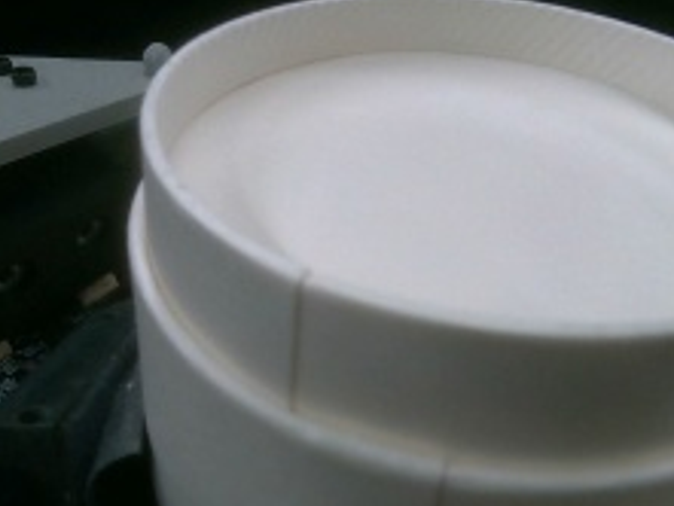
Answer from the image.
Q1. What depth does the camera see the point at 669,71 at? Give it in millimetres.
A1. 82 millimetres

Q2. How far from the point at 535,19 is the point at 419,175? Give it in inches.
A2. 1.3 inches

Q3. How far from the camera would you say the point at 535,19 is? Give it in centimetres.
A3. 8.8 centimetres

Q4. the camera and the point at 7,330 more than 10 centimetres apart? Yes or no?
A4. yes

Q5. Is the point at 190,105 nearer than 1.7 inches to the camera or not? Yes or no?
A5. no

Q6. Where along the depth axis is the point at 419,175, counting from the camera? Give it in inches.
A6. 2.8 inches

